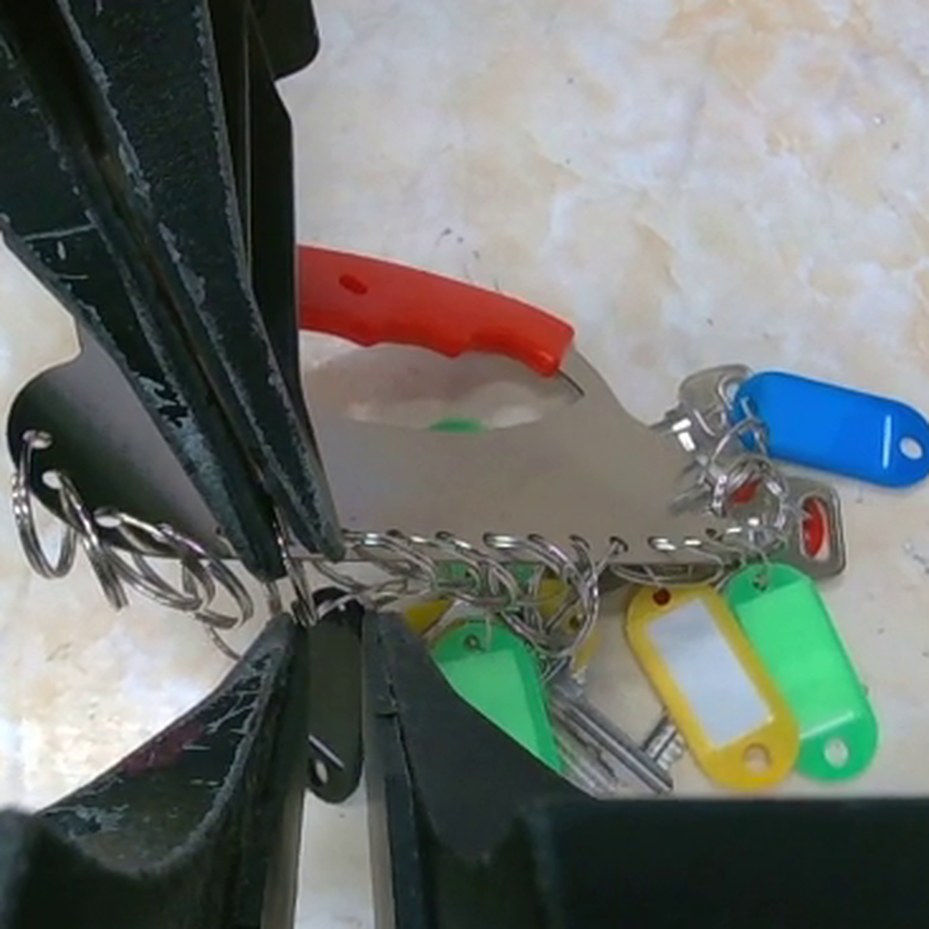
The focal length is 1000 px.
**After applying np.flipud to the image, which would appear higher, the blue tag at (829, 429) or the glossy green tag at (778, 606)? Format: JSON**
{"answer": "the glossy green tag"}

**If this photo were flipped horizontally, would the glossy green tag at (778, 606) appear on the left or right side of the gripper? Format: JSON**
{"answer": "left"}

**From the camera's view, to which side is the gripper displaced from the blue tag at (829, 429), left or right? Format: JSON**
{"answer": "left"}

